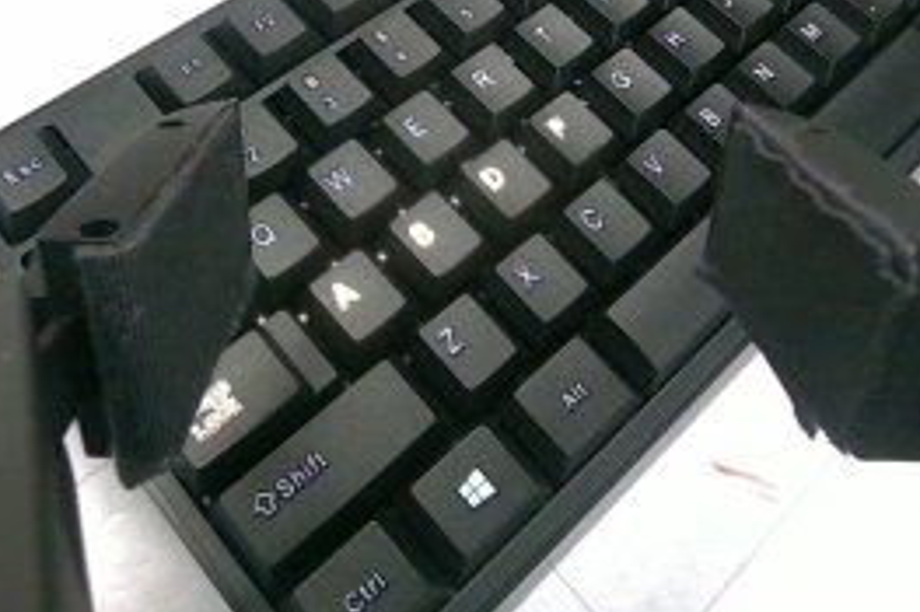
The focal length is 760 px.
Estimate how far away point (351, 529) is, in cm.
12.5
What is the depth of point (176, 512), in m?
0.122
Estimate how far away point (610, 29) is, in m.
0.169
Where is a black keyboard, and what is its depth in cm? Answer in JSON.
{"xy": [487, 68], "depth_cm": 16.0}
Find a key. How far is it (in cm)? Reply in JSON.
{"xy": [571, 407], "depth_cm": 13.3}
